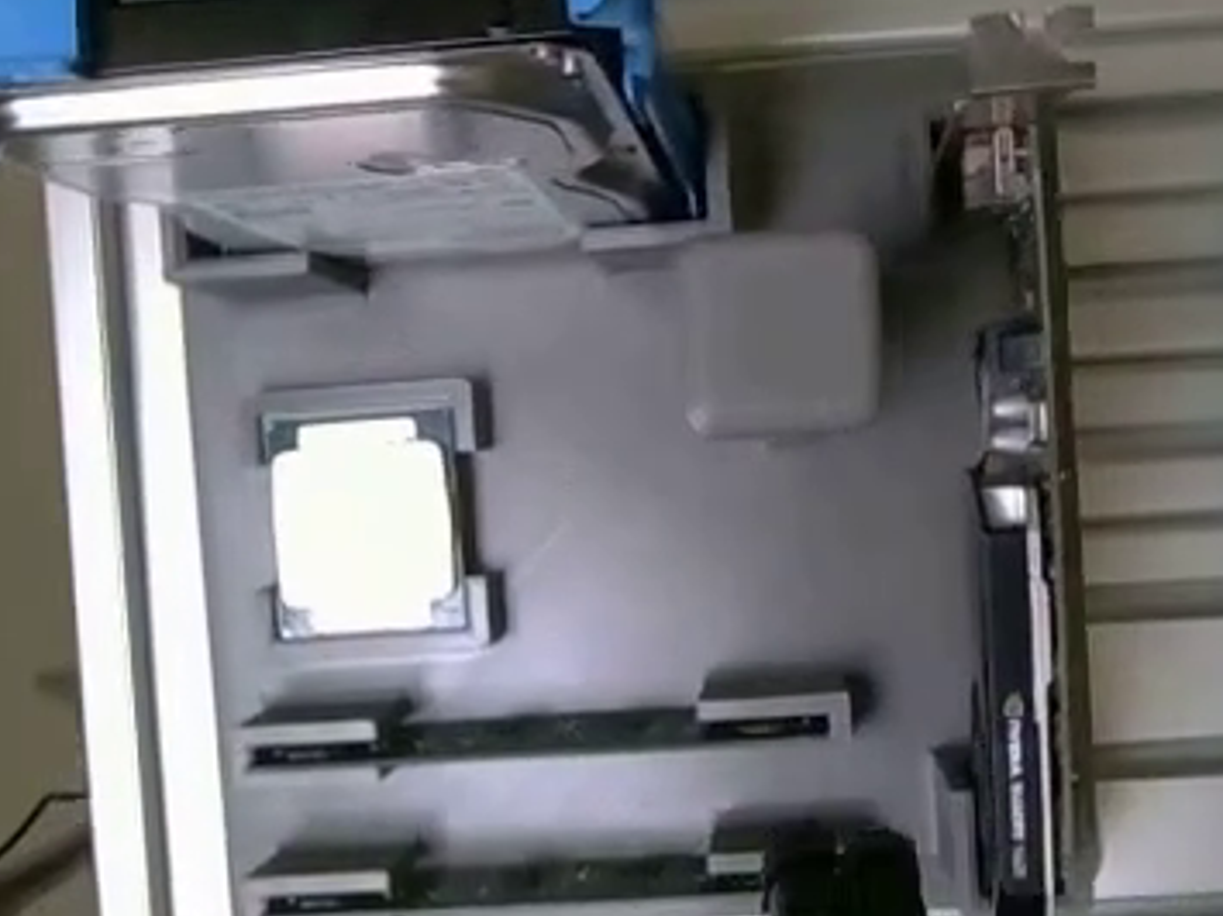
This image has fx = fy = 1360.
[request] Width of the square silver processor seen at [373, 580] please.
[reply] ~0.045 meters
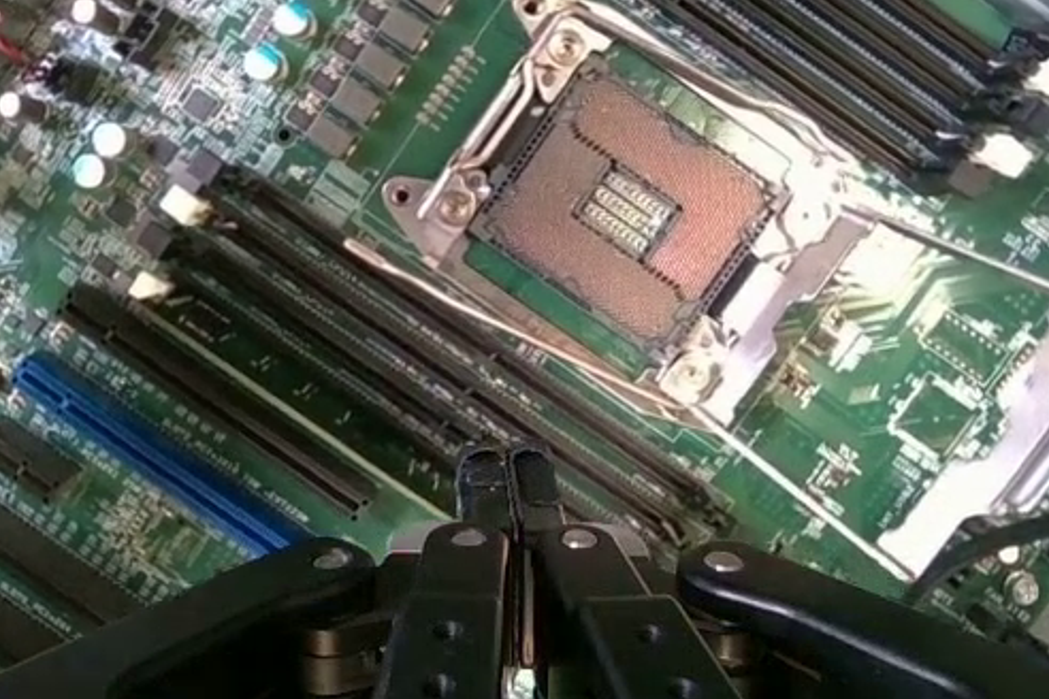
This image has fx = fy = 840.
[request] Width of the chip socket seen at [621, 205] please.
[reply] ~0.058 meters
